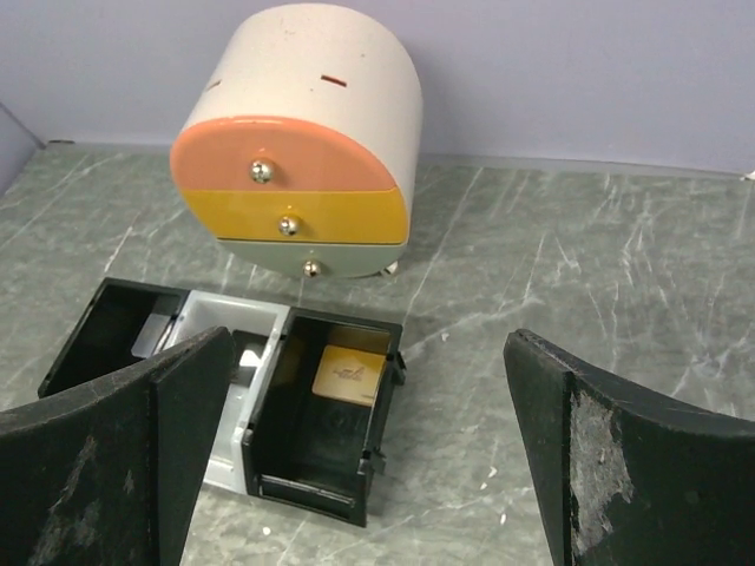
> does the gripper need to shift right to line up with the orange-gold card seen at (350, 373)
(Y/N)
N
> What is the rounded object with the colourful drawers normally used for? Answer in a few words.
Storing small items.
> How far ahead, along the approach direction, is the orange-gold card seen at (350, 373) from the gripper fingers?
162mm
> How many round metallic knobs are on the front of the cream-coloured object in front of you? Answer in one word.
Three
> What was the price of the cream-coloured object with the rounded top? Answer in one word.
Unknown
